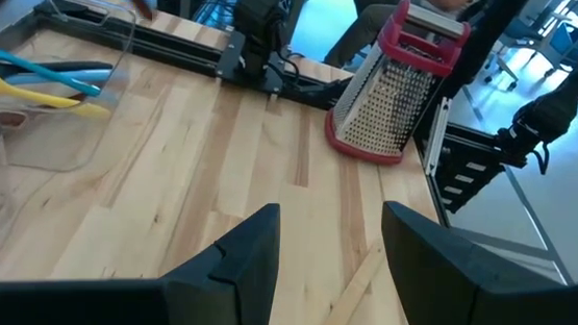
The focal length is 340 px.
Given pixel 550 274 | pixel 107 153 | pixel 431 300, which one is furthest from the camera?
pixel 550 274

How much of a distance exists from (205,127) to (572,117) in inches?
27.96

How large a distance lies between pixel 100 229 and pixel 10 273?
3.22 inches

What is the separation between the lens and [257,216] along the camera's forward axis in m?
0.10

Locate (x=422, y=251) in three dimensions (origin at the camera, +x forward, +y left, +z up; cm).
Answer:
(7.7, -3.1, -2.1)

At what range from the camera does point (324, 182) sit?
534mm

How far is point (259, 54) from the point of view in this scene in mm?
611

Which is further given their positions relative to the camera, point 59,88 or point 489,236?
point 489,236

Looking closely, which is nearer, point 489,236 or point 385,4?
point 489,236

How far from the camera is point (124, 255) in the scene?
37.1 cm

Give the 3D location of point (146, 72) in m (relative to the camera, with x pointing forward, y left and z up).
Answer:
(0.593, 0.247, 0.156)

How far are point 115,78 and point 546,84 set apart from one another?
426.1 cm

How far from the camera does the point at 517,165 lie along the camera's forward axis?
744 mm

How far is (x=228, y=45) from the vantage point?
68.6cm

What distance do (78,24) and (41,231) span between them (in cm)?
41.0

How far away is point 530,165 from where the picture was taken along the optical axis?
2.48 metres

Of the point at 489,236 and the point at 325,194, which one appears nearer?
the point at 325,194

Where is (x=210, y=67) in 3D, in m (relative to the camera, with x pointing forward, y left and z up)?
(0.633, 0.145, 0.177)

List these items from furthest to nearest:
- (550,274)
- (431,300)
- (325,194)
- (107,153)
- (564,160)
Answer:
(564,160), (550,274), (325,194), (107,153), (431,300)

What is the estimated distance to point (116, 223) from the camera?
39.4cm

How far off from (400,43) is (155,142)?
38.7 centimetres

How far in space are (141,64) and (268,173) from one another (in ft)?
1.02

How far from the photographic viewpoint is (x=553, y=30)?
3.29m
